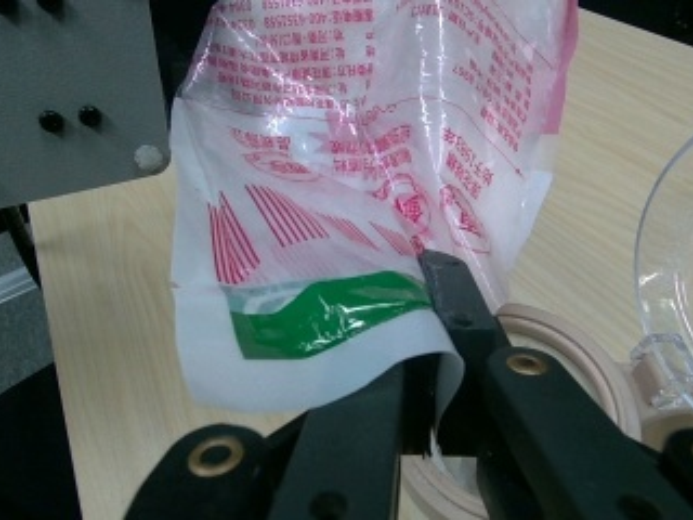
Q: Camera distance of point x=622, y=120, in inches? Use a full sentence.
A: Measured from the camera, point x=622, y=120 is 15 in away.
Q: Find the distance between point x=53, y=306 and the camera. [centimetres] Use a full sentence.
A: From where the picture was taken, point x=53, y=306 is about 34 cm away.
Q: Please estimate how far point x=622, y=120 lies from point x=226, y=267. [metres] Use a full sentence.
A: Point x=226, y=267 lies at a distance from point x=622, y=120 of about 0.40 m.
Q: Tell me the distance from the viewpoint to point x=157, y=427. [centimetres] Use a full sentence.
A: Seen from the camera, point x=157, y=427 lies at a depth of 27 cm.
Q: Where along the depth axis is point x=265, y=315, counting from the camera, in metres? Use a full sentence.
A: The camera sees point x=265, y=315 at a depth of 0.08 m.
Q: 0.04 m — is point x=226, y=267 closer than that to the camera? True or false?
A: False
